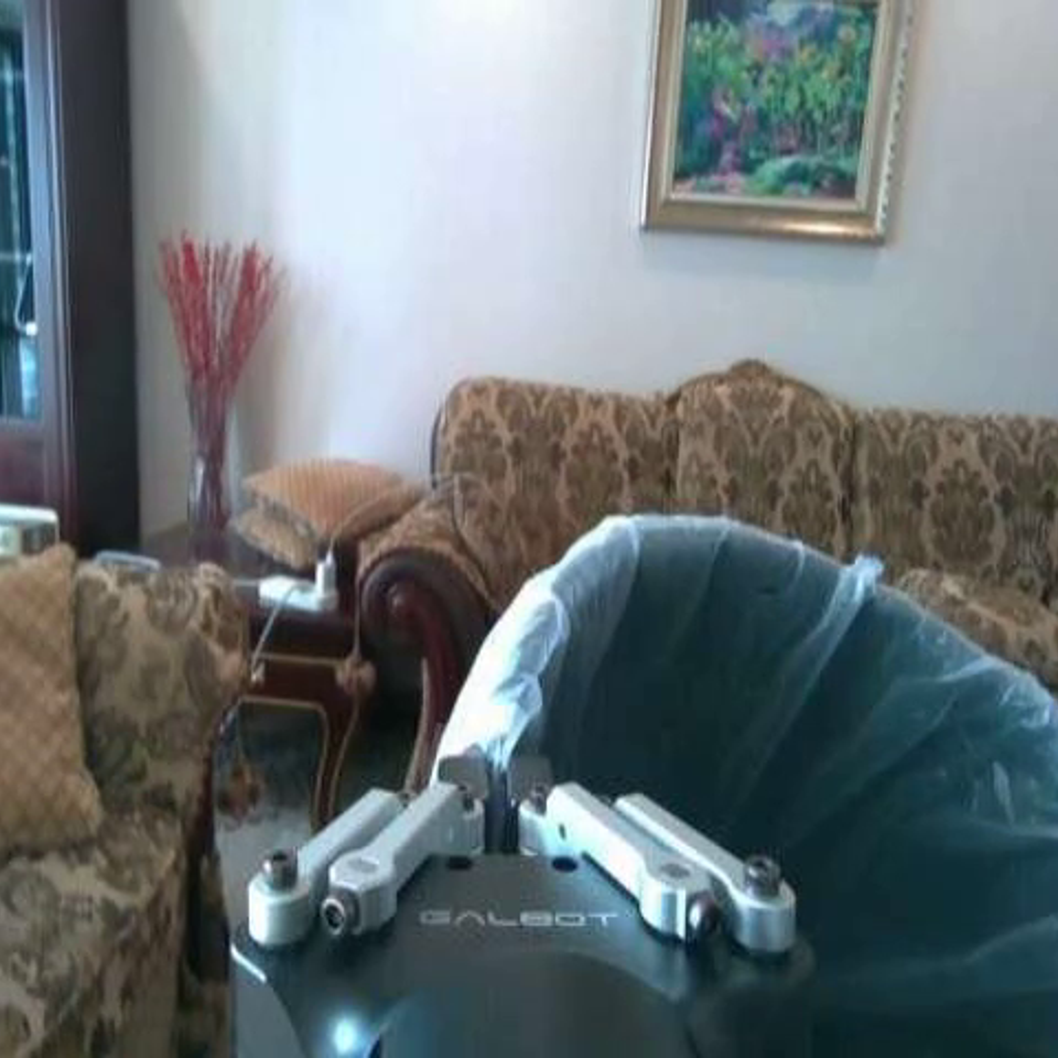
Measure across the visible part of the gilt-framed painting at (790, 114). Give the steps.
Physical span ~ 78.9 cm
Endpoints: (654, 106), (898, 121)
Span in the image = sqrt((898 - 654)**2 + (121 - 106)**2) = 244 px
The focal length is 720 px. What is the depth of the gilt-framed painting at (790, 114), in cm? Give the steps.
Distance = focal length * physical span / span in the image = 720 * 78.9 / 244 = 232.8 cm
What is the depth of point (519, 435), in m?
2.251
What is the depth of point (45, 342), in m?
2.226
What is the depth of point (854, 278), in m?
2.404
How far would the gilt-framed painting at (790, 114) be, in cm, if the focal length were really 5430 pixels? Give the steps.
Distance = focal length * physical span / span in the image = 5430 * 78.9 / 244 = 1755.8 cm
